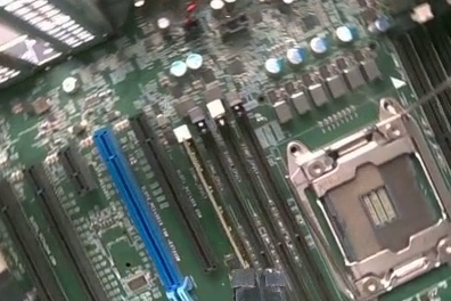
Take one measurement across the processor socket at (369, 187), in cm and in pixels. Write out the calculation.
Physical size ~ 8.5 cm
Opposite edges: (346, 136), (411, 278)
Size in the image = sqrt((411 - 346)**2 + (278 - 136)**2) = 156 px
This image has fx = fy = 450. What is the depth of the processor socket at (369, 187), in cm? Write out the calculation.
Depth = focal length * physical size / size in the image = 450 * 8.5 / 156 = 24.5 cm
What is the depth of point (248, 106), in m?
0.240
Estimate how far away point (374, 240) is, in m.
0.240
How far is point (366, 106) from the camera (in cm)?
24.2
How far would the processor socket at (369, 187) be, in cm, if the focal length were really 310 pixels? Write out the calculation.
Depth = focal length * physical size / size in the image = 310 * 8.5 / 156 = 16.9 cm
